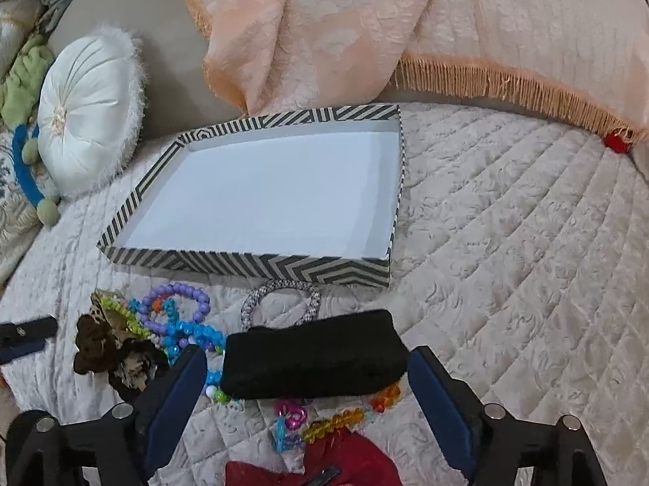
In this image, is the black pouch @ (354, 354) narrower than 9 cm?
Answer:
Yes
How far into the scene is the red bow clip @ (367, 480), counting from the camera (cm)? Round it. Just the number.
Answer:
13
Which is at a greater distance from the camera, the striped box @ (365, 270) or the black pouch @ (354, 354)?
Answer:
striped box
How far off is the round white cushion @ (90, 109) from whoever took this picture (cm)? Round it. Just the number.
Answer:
39
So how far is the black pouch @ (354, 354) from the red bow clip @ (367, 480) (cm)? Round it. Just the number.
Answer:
7
